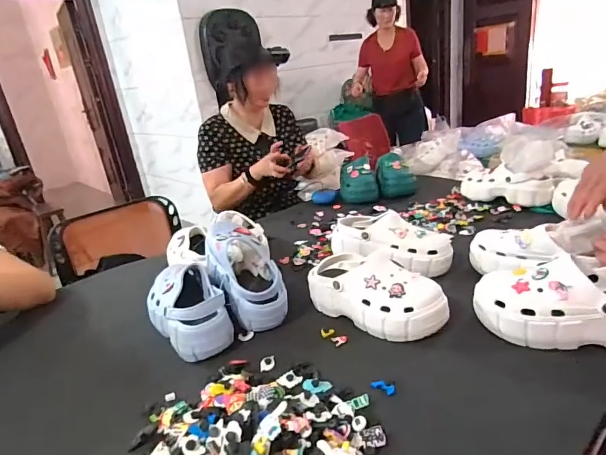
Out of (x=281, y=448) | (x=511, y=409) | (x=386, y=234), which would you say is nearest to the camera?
(x=281, y=448)

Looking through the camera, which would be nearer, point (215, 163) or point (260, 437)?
point (260, 437)

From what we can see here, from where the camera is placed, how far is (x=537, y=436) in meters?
0.547

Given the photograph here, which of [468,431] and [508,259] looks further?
[508,259]

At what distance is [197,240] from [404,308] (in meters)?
0.526

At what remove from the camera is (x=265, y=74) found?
1.538 meters

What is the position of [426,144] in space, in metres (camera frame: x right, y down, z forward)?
(0.535, -0.359, 1.749)

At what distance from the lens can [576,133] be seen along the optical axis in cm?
220.9

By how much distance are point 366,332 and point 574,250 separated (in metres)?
0.375

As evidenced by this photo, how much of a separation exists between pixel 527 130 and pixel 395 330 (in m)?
2.226

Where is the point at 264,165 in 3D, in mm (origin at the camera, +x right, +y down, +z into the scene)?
(-132, -215, 1415)

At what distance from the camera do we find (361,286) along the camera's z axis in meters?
0.672

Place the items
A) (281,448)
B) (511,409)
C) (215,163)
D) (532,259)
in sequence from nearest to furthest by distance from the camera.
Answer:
(281,448)
(511,409)
(532,259)
(215,163)

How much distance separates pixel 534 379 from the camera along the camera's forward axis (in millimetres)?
580

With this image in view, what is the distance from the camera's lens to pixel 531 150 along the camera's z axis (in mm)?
1074

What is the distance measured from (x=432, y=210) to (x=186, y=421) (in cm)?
87.7

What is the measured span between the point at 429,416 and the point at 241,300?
348 millimetres

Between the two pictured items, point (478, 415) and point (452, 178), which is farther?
point (452, 178)

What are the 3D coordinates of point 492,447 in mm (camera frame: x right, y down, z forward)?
(260, 301, 553)

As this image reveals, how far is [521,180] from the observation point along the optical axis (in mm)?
1101

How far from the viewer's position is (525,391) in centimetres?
57.7

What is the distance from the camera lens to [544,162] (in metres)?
1.095

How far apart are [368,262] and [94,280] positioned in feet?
2.991
